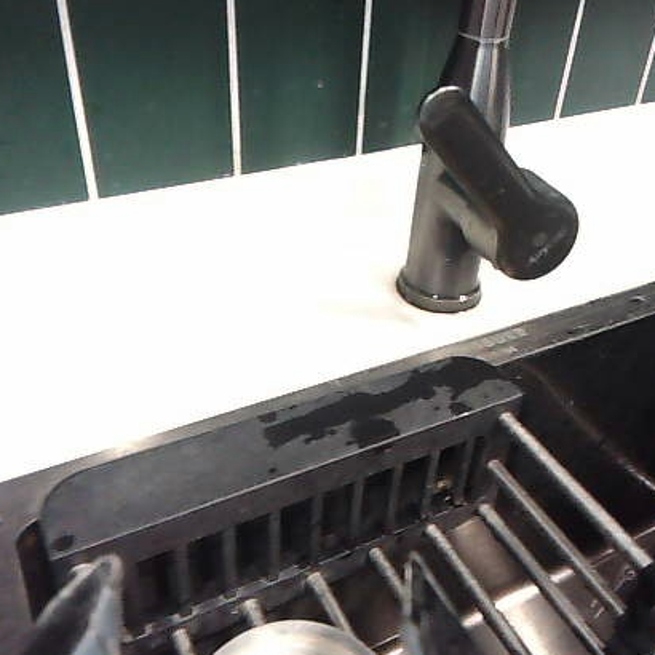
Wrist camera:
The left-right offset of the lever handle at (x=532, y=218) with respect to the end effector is 3.7 inches right.
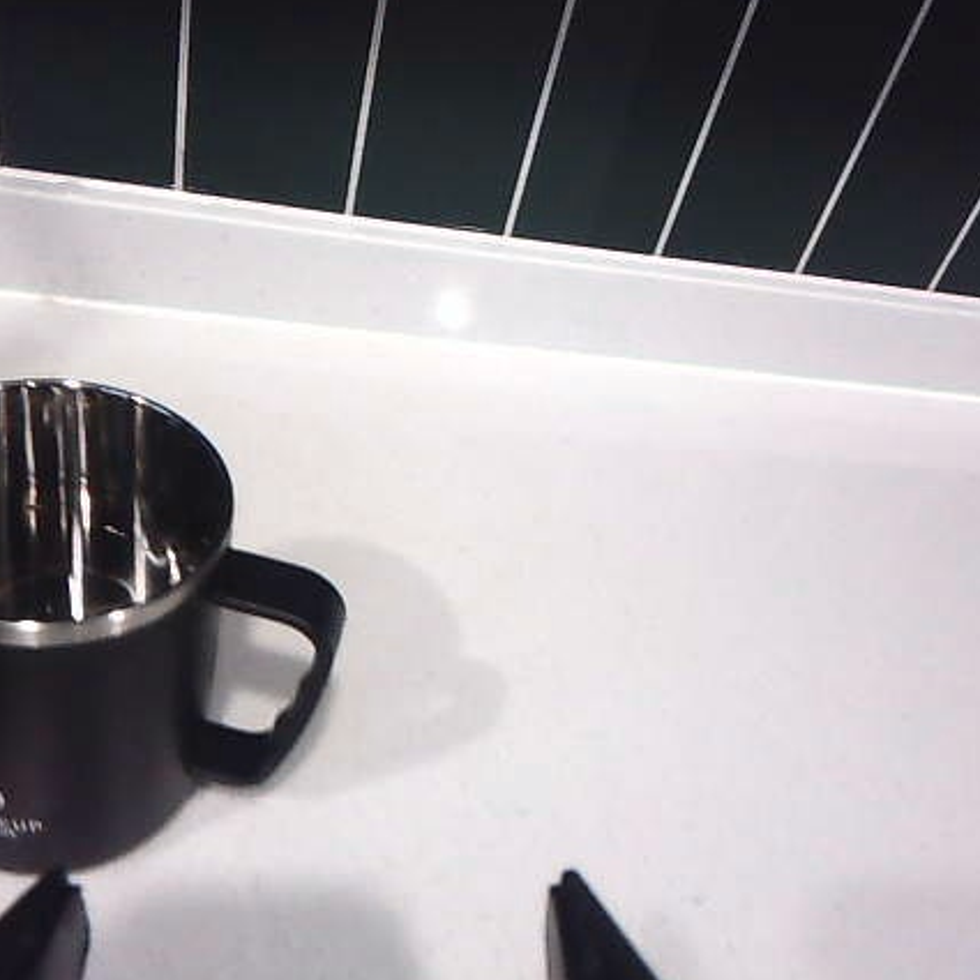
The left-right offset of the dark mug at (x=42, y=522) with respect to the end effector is 3.8 inches left.
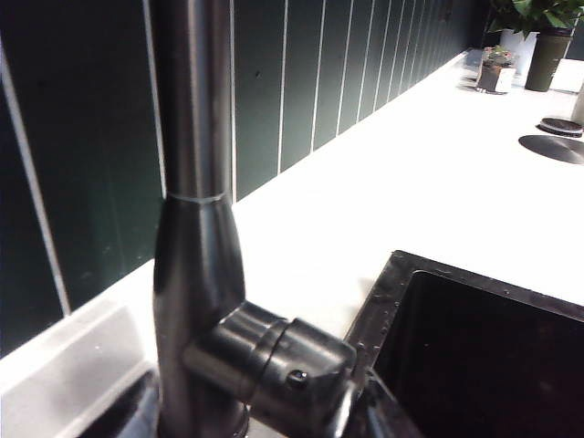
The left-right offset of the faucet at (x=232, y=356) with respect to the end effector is 0.7 inches left.
